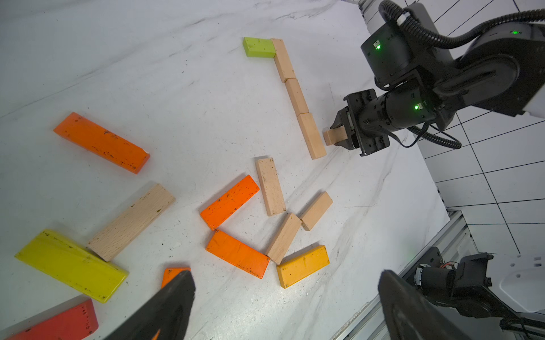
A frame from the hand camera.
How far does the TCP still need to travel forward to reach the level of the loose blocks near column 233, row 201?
Close to 0.169 m.

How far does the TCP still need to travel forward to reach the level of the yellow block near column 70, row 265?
Close to 0.070 m.

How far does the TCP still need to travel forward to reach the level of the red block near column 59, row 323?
Close to 0.039 m.

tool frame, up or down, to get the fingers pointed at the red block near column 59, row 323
For pointing at the red block near column 59, row 323, the required vertical shift in the gripper frame is down.

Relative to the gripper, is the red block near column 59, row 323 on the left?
yes

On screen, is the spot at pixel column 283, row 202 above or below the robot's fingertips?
In the image, the spot at pixel column 283, row 202 is above the robot's fingertips.

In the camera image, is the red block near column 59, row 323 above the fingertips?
No.

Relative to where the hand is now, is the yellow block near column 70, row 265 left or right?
Left, that's it.

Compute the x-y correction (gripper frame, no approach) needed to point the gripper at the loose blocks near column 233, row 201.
Move the gripper 0.068 m to the left and 0.077 m down.

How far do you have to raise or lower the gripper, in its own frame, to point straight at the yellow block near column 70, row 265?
Go 0.080 m down.

